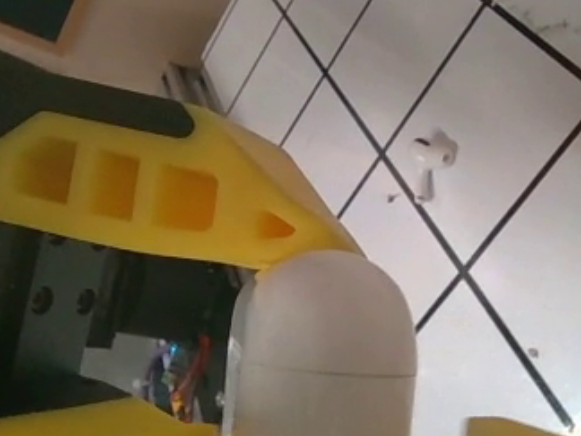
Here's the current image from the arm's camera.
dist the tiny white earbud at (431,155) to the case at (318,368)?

~10.9 in

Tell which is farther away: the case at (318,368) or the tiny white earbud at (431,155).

the tiny white earbud

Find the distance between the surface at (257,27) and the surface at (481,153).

~11.9 in

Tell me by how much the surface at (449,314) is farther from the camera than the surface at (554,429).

~2.4 in

